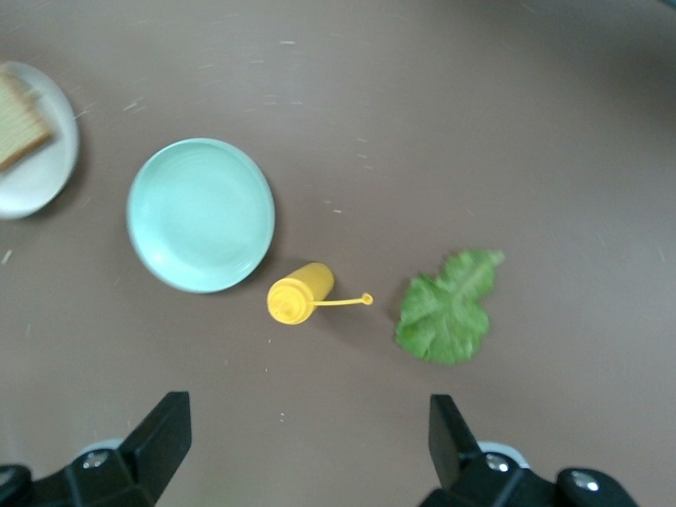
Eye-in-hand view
> lettuce visible?
yep
